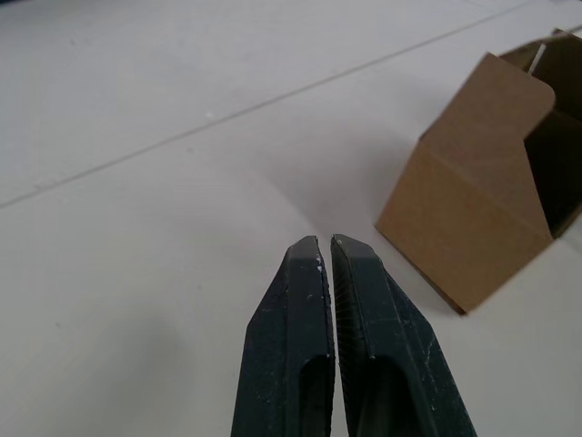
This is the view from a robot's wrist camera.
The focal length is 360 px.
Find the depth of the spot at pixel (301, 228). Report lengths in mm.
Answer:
195
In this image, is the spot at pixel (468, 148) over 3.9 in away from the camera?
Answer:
yes
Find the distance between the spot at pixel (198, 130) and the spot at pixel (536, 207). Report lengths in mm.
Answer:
193
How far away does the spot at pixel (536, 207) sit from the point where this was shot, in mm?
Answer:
138
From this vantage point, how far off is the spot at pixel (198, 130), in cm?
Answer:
23.7
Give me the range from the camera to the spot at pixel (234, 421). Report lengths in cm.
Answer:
5.3
